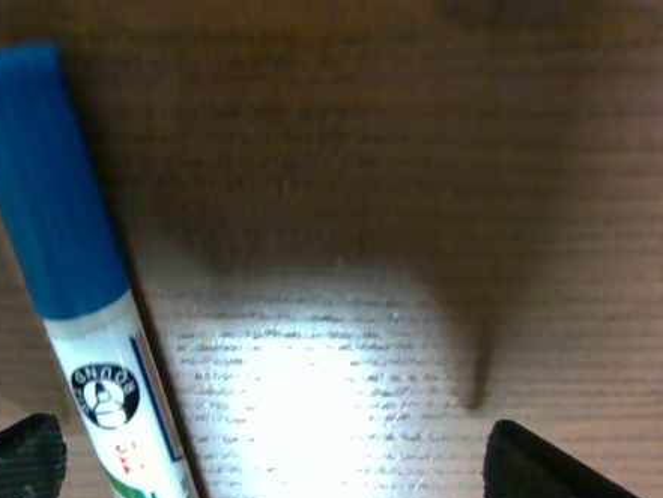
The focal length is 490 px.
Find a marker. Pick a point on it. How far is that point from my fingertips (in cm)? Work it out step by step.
Where the fingertips would meet: pixel (264, 444), depth ≈ 9.5 cm
Marker: pixel (6, 83), depth ≈ 6.3 cm
Ahead = object depth − fingertip depth = 6.3 − 9.5 = -3.2 cm
Right of the fingertips ≈ -3.3 cm
Down from the fingertips ≈ -5.8 cm
Total distance = √(ahead² + right² + down²) = √((-3.2)² + (-3.3)² + (-5.8)²) = 7.4 cm
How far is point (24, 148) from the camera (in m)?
0.067
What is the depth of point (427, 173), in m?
0.084
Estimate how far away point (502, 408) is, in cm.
10.5
